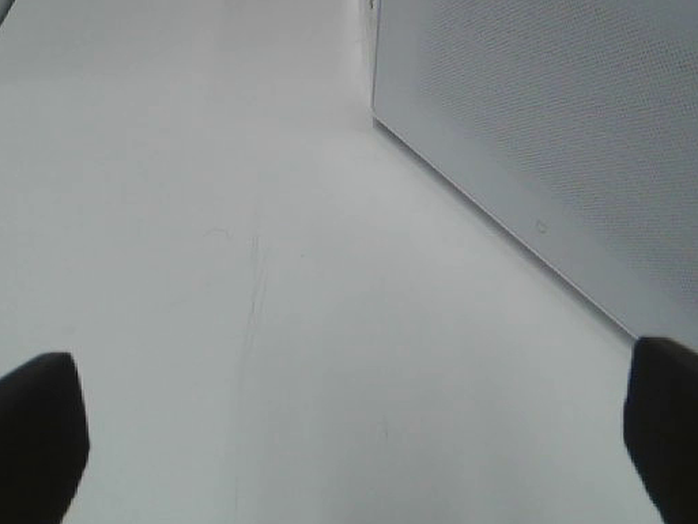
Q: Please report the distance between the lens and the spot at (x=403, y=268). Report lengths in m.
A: 0.454 meters
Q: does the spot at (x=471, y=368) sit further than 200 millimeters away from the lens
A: yes
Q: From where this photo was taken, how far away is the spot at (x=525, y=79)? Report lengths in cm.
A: 38.4 centimeters
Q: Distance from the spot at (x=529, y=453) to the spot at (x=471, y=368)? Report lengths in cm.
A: 5.8 centimeters
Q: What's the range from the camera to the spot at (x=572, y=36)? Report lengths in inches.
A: 13.5 inches
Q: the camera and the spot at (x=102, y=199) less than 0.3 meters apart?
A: no
